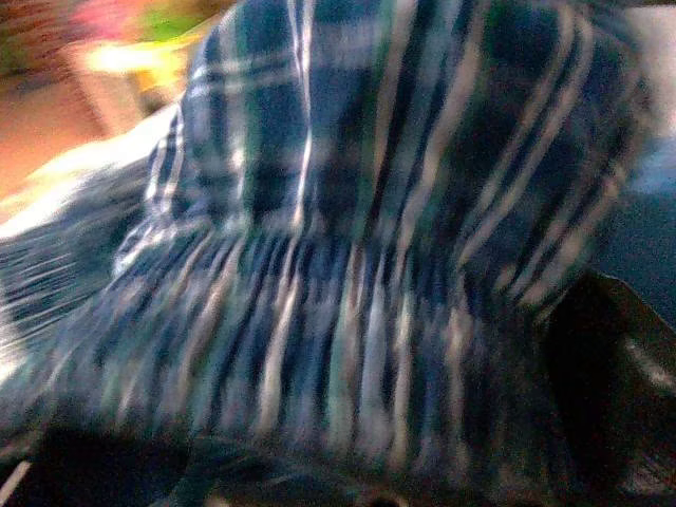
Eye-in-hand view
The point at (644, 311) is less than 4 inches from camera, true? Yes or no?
yes
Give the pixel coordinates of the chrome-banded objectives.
not in this picture
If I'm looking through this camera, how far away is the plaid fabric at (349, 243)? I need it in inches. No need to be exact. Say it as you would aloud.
three inches
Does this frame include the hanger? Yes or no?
no
